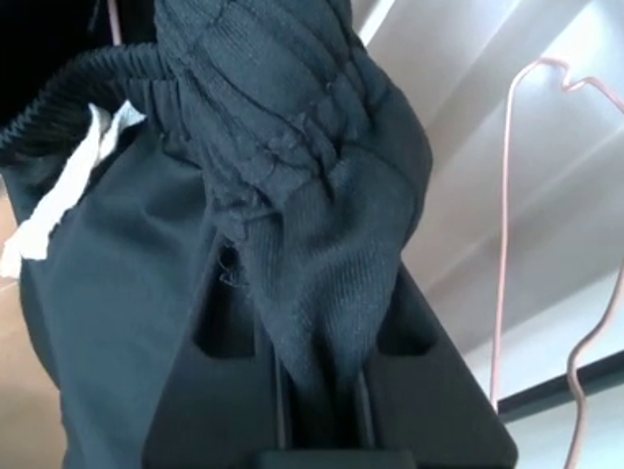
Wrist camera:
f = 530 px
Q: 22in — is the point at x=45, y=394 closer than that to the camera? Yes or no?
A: No
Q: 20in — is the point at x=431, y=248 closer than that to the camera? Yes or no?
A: No
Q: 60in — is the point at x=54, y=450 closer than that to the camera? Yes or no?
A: Yes
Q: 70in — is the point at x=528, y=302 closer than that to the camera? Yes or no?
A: Yes
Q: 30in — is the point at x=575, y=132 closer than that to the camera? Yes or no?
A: Yes
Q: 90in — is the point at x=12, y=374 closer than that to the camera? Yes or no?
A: Yes
